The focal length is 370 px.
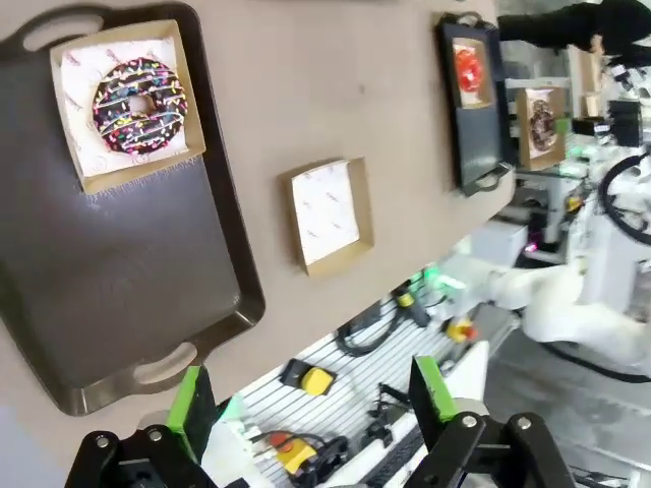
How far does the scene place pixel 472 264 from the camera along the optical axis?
991 mm

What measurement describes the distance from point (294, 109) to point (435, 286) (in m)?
0.721

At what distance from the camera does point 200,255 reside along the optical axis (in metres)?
0.411

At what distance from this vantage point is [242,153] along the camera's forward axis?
42.2 centimetres

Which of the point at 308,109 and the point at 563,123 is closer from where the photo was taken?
the point at 308,109

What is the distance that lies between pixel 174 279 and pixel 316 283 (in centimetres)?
21.8

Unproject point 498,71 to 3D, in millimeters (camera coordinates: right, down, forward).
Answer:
(432, -433, 742)

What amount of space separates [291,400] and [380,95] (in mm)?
626

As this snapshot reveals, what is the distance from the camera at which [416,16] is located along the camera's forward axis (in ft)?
1.893

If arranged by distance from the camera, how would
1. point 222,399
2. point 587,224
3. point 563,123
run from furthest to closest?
point 587,224 → point 563,123 → point 222,399

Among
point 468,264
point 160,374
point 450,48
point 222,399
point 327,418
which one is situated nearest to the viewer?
point 160,374

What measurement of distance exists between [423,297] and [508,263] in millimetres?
1684

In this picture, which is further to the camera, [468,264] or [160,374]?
[468,264]

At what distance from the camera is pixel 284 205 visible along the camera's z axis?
47.7 cm

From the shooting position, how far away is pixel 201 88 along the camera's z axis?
348 mm

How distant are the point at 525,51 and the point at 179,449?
3.331 meters

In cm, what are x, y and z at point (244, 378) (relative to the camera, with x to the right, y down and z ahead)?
(-10.4, 17.7, 48.7)

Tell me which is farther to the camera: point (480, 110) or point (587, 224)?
point (587, 224)

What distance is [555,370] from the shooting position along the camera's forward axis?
347.5cm

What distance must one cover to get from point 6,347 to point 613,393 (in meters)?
4.636

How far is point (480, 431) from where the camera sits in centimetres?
8.6

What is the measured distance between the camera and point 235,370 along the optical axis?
473 mm

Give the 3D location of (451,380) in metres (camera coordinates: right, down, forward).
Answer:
(0.460, 0.450, 1.177)
